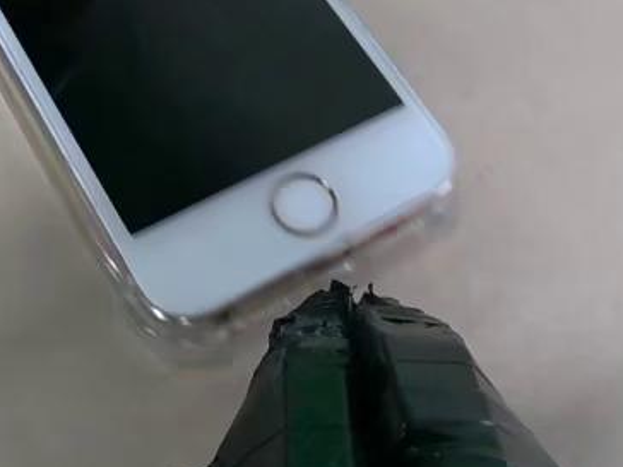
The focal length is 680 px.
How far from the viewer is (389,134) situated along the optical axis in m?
0.115

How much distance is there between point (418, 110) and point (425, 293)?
3.1 cm

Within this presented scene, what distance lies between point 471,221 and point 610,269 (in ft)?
0.090

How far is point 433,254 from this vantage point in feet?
0.388

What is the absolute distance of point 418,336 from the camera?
77 mm

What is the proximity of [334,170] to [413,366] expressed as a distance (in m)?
0.047

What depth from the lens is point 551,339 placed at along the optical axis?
117 millimetres

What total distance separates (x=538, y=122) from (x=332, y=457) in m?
0.096

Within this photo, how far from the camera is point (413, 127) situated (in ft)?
0.382

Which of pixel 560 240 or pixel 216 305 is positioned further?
pixel 560 240

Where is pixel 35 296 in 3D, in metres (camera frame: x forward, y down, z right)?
(0.102, 0.010, -0.043)

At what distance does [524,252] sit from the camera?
12.3 centimetres

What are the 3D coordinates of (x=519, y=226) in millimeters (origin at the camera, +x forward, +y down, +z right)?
(124, -1, 38)

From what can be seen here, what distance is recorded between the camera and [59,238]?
106mm

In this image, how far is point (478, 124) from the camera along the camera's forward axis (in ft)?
0.430

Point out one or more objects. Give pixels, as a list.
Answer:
- clear plastic phone case (144,319)

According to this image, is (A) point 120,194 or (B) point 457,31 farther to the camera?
(B) point 457,31
